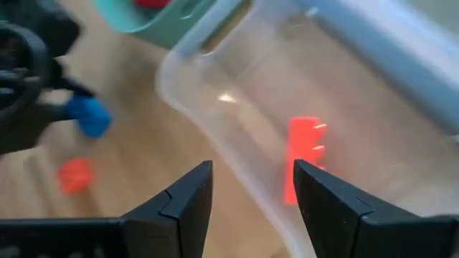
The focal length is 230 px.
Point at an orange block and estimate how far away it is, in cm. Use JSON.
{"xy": [75, 175], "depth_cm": 28.0}
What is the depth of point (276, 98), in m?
0.223
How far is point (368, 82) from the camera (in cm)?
19.6
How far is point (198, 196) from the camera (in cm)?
7.7
